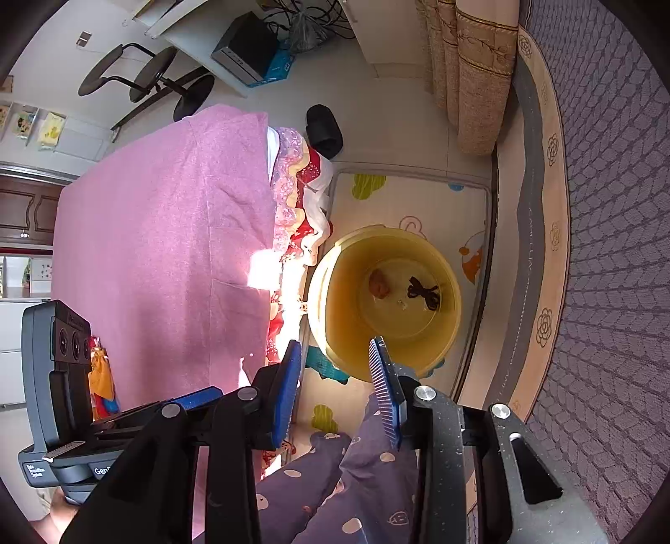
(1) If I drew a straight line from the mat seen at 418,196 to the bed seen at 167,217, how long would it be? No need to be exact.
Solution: My estimate is 0.62 m.
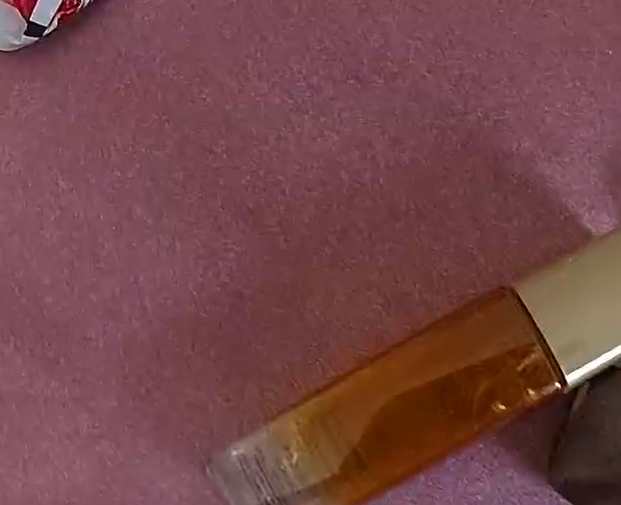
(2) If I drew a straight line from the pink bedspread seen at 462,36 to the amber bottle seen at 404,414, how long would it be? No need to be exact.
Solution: My estimate is 0.11 m.
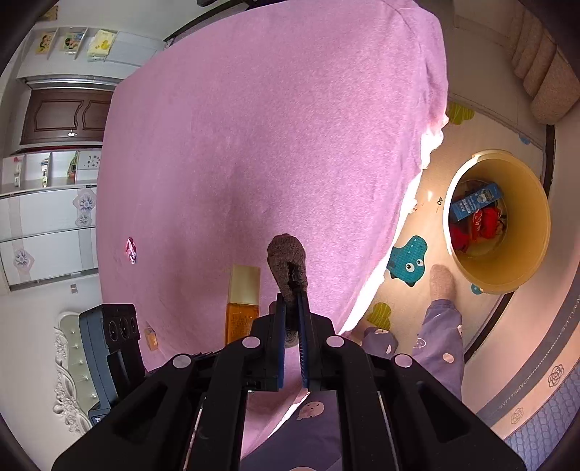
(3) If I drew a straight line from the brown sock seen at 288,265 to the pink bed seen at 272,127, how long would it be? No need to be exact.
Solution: My estimate is 0.20 m.
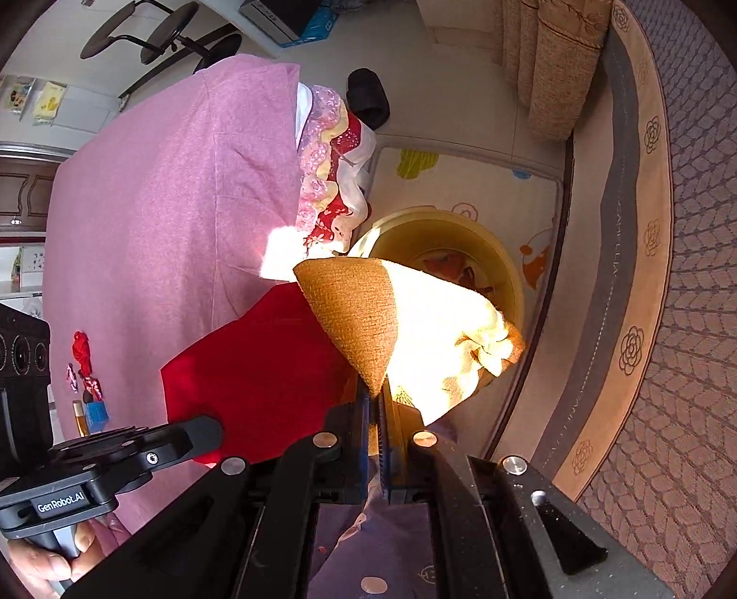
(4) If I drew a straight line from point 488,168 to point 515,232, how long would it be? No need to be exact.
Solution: My estimate is 0.17 m.
